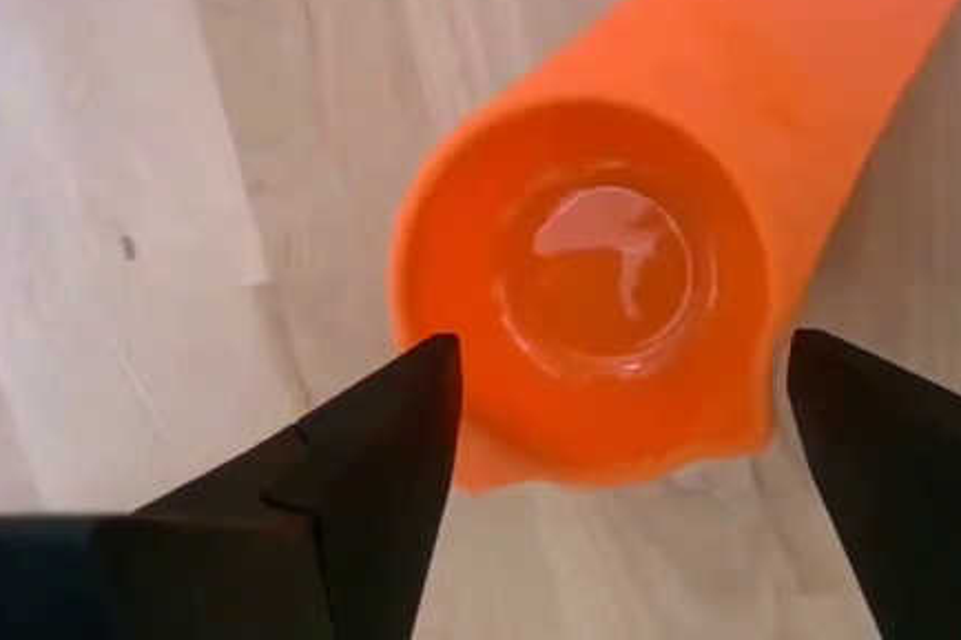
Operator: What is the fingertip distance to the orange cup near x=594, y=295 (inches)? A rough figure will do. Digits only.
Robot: 1
